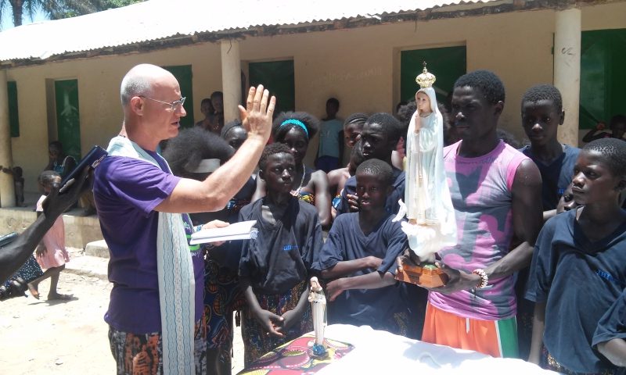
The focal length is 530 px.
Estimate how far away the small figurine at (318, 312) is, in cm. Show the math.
Edges: (316, 276), (320, 357)
Actual size ≈ 32.9 cm
Size in pixels = sqrt((320 - 316)^2 + (357 - 276)^2) = 81 px
Distance from the camera = focal length * actual size / size in pixels = 530 * 32.9 / 81 = 215.3 cm
